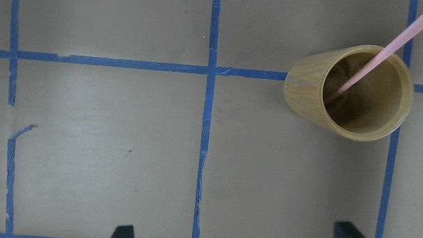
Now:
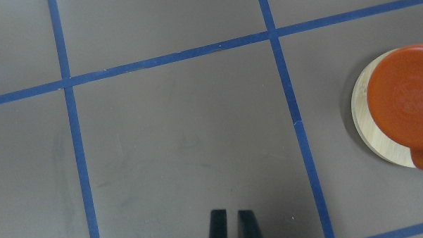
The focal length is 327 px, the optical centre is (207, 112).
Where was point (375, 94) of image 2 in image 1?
out of view
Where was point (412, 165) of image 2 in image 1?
out of view
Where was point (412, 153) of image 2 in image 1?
out of view
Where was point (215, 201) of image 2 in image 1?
[324, 16]
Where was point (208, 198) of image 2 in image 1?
[319, 12]
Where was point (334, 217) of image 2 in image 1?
[414, 61]
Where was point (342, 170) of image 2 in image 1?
out of view
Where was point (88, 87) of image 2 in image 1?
out of view
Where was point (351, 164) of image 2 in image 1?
out of view
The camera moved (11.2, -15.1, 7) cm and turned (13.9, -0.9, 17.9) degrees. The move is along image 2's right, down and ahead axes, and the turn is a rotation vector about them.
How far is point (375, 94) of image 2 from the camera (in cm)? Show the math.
In image 1: out of view, so can't triangulate
Estimated depth ≈ 22.0 cm
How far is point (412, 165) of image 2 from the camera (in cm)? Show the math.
In image 1: out of view, so can't triangulate
Estimated depth ≈ 33.2 cm
